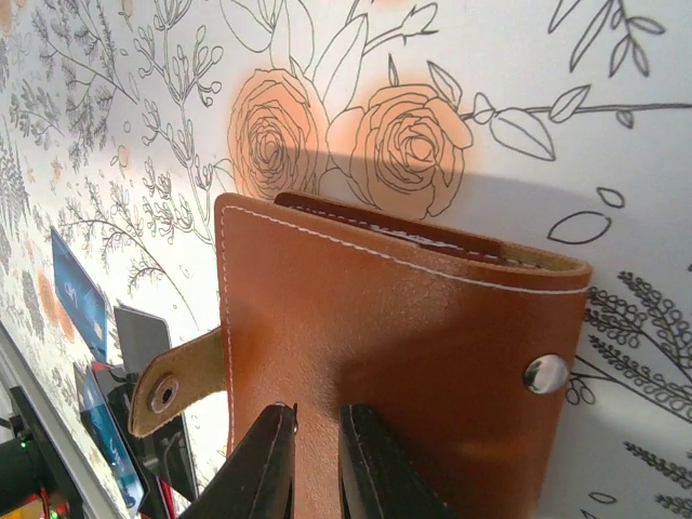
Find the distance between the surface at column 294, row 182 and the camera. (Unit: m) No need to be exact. It's 0.11 meters away.
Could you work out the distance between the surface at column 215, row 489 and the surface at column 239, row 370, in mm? About 61 millimeters apart.
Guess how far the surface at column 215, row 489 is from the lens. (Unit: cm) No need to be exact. Its depth is about 6 centimeters.
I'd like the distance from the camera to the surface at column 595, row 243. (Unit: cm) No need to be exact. I'd say 7 centimeters.
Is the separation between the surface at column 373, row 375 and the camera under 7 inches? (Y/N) Y
